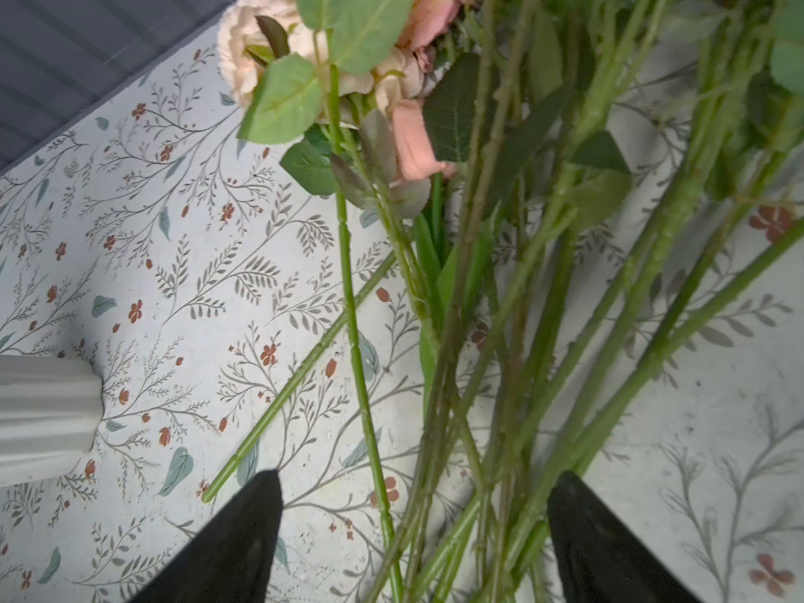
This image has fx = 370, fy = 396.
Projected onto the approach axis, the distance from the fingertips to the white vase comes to 111 millimetres.
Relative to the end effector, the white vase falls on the left.
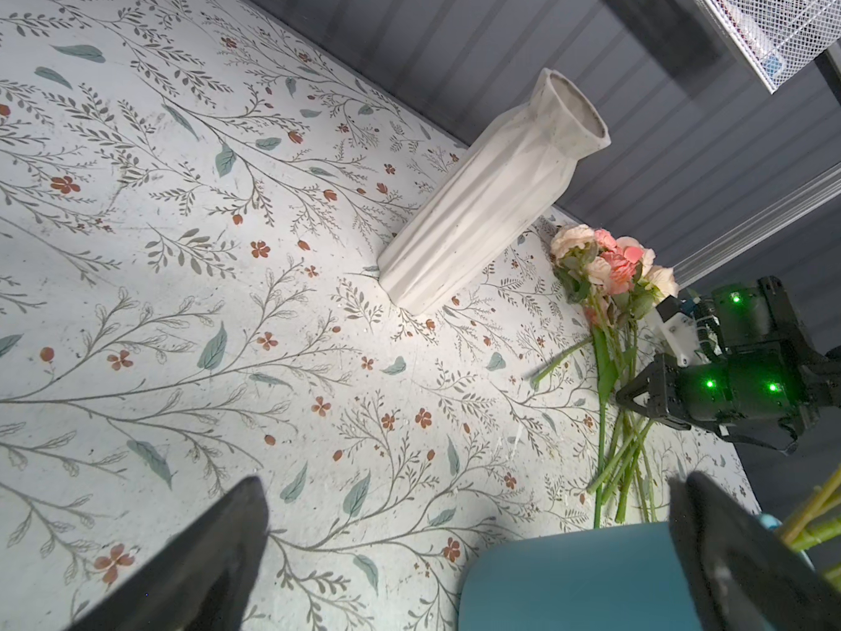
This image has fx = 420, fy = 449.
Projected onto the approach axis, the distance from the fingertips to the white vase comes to 245 millimetres.
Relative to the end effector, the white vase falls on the right.
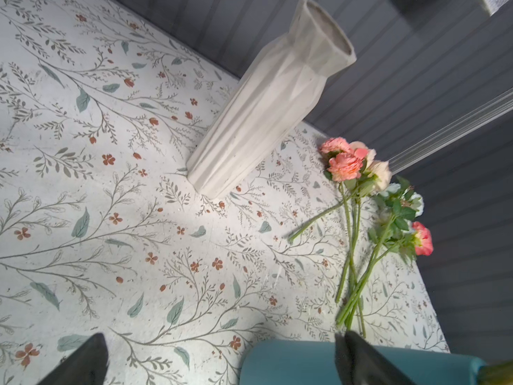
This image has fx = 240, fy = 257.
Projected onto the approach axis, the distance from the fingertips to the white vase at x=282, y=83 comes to 189 millimetres.
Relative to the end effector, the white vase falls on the right.
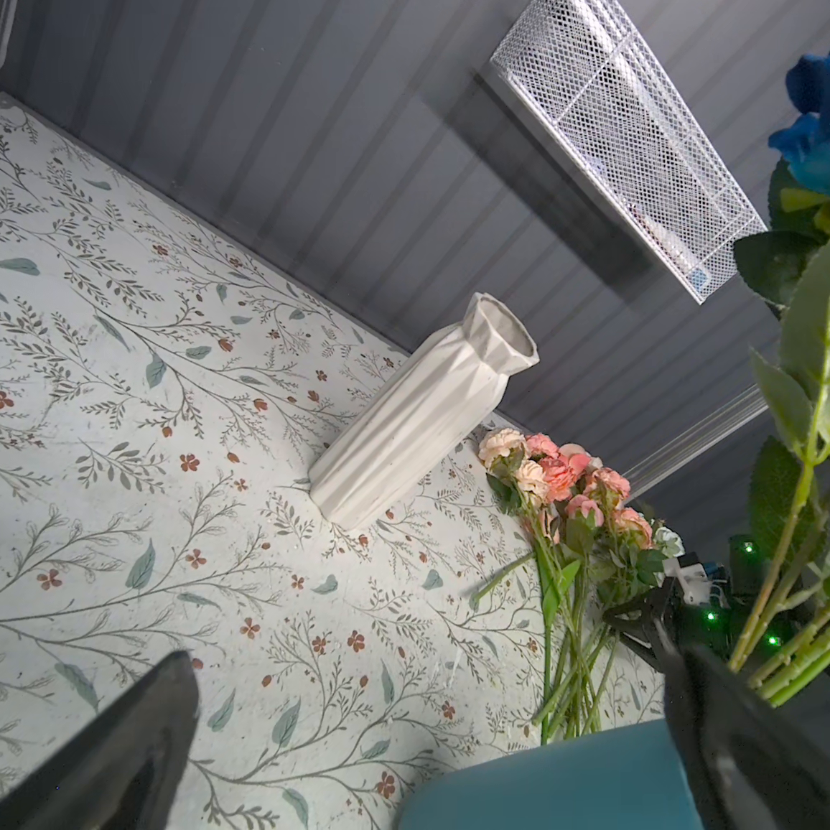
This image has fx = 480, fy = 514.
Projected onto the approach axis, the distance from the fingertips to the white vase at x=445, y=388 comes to 280 millimetres.
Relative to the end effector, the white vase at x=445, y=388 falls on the right.
